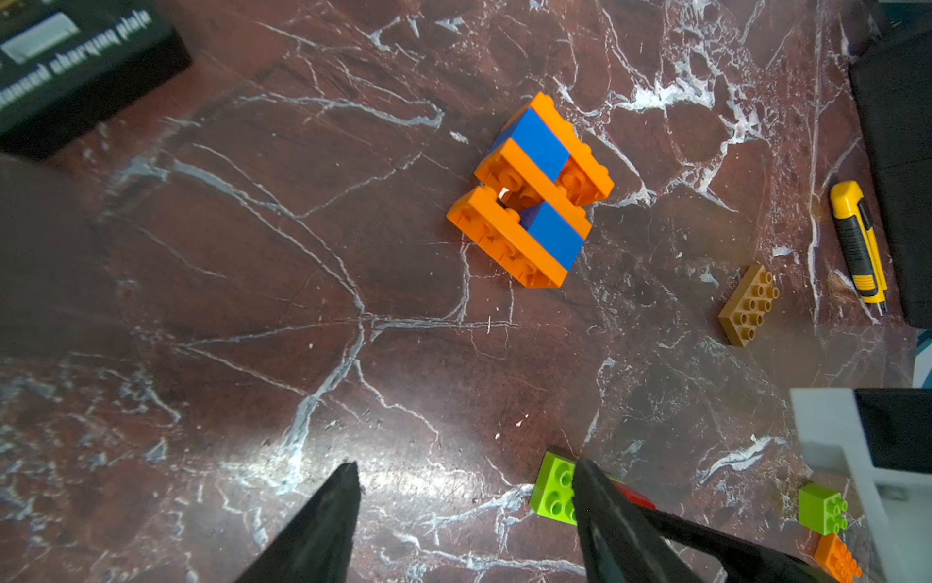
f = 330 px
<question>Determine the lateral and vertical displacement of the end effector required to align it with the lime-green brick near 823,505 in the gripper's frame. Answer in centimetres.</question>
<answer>33.8 right, 21.7 down</answer>
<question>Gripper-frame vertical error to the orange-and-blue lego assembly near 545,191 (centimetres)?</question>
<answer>5.6 up</answer>
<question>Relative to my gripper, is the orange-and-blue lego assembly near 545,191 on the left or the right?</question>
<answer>right</answer>
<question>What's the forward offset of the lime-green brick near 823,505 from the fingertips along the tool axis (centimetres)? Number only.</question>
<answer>12.4</answer>
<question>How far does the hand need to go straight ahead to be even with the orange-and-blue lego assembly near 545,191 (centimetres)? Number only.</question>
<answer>10.6</answer>
